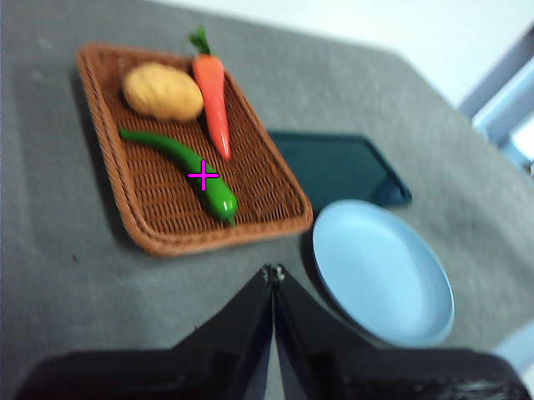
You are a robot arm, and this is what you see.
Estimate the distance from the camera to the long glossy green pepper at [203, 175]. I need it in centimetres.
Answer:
40.2cm
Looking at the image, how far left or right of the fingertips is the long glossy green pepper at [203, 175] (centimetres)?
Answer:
7.5cm left
